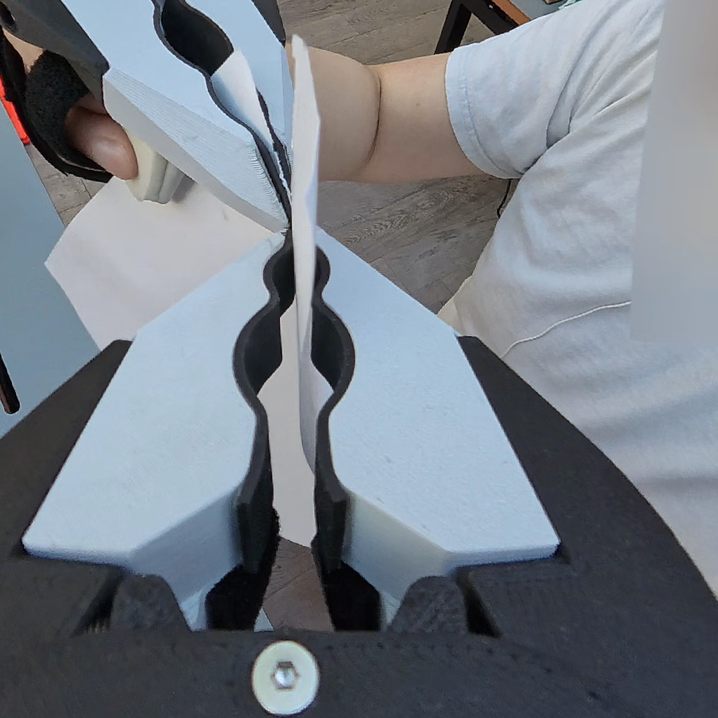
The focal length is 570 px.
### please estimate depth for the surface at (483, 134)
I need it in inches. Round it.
17

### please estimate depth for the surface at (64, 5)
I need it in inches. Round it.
5

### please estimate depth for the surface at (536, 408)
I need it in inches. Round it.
3

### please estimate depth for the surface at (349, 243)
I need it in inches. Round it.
73

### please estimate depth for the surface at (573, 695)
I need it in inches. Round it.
2

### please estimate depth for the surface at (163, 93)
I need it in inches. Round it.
5

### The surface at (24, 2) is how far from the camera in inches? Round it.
5

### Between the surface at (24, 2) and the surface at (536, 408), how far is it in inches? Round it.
6

